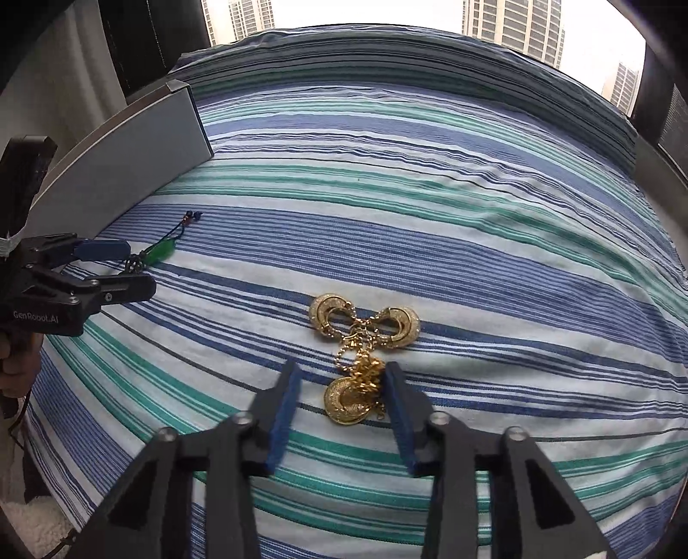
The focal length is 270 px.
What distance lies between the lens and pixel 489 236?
0.160 metres

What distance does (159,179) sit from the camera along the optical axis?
0.220 metres

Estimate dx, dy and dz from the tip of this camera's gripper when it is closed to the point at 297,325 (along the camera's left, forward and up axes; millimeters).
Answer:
(25, 8, 22)

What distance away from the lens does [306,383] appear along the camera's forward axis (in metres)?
0.122

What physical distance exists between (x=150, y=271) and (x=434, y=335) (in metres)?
0.204

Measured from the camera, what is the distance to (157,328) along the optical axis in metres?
0.140

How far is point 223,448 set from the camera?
0.061 metres

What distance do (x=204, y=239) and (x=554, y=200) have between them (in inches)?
12.41

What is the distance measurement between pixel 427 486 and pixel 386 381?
0.056m

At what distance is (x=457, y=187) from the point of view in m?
0.187

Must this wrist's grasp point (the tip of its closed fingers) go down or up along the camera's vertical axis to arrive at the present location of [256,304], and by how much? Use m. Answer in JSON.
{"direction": "up", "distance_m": 0.033}

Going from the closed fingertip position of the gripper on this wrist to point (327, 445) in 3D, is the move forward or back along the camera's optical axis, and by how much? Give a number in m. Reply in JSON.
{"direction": "back", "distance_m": 0.023}

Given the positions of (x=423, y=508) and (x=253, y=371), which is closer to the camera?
(x=423, y=508)

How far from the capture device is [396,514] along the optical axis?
87mm

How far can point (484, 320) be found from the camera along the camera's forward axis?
0.131 m

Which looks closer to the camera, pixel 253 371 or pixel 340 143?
pixel 253 371

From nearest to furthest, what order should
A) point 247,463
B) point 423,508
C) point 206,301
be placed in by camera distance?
1. point 247,463
2. point 423,508
3. point 206,301

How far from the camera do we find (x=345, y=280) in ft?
0.488

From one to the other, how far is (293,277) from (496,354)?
12.2 centimetres

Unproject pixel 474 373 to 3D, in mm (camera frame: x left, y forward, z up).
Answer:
(-66, 116, -37)

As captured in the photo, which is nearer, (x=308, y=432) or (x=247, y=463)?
(x=247, y=463)

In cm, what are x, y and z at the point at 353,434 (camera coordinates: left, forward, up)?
(-0.5, 10.9, -6.2)

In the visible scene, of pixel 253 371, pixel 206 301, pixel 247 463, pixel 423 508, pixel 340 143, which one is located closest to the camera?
pixel 247 463

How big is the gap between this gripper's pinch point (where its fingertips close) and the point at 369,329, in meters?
0.024

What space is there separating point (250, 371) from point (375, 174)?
0.565ft

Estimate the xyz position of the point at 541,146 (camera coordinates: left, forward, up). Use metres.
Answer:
(-0.276, 0.241, 0.211)

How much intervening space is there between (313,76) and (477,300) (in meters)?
0.521
